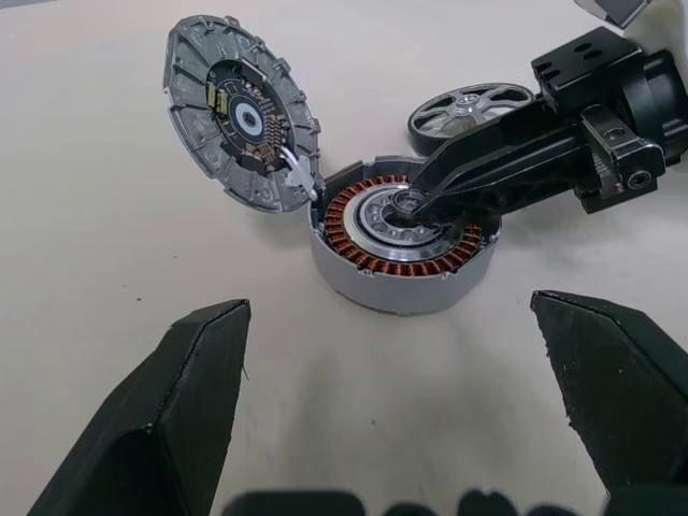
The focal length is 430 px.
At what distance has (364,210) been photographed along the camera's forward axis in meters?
0.203

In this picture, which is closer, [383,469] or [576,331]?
[576,331]

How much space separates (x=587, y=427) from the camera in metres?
0.083

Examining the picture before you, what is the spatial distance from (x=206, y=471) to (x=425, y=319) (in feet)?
0.412

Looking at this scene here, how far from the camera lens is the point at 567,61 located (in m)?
0.155

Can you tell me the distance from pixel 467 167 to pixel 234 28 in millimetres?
115

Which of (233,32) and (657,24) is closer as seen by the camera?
(657,24)

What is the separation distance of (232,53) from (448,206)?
0.114 m

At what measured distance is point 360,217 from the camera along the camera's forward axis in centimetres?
19.9

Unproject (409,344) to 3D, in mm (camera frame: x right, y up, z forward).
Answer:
(27, -34, 175)

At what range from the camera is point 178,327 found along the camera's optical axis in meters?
0.077

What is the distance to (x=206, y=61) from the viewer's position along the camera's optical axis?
165 millimetres

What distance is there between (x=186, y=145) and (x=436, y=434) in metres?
0.133

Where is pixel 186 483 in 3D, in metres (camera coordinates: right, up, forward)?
(-0.024, -0.034, 0.065)

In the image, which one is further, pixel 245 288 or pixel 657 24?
pixel 245 288

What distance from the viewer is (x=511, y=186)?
165mm

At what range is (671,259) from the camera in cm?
20.4
